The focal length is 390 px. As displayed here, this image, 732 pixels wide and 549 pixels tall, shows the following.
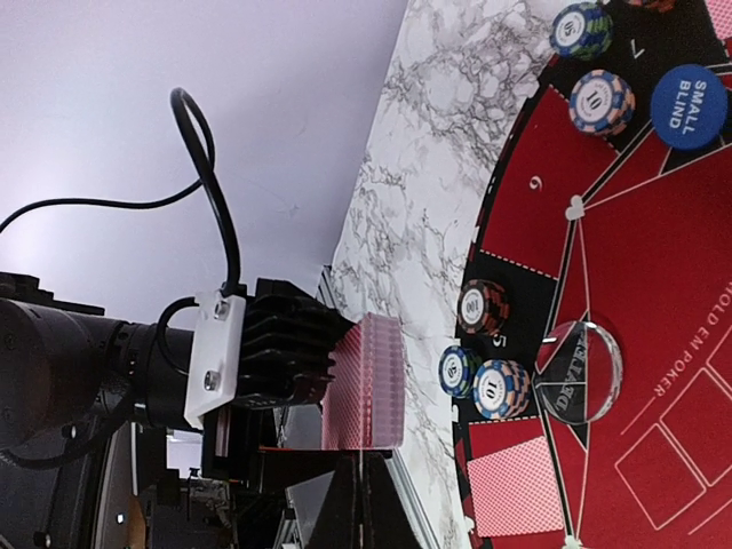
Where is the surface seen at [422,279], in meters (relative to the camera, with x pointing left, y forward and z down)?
(-0.067, 0.398, 0.008)

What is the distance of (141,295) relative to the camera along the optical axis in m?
0.70

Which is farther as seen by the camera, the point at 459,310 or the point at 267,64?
the point at 267,64

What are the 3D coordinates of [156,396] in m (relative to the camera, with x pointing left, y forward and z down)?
(0.099, 0.171, 0.061)

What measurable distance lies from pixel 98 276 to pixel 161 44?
1.455 feet

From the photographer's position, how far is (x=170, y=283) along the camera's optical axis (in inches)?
27.61

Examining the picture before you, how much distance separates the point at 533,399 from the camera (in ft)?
0.76

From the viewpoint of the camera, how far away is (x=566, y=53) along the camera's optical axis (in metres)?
0.20

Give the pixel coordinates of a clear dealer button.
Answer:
[581, 366]

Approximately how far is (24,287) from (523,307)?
12.46 inches

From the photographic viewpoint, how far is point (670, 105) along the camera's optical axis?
14.9 centimetres

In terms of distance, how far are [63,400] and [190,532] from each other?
3.38m

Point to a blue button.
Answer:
(690, 105)

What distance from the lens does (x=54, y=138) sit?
0.50m

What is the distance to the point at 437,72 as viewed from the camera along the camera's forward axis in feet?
1.34

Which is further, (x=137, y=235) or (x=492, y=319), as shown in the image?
(x=137, y=235)

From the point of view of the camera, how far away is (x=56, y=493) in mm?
3015

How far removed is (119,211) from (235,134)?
0.815 feet

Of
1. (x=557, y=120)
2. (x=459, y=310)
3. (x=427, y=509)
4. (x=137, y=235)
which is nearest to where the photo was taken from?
(x=557, y=120)
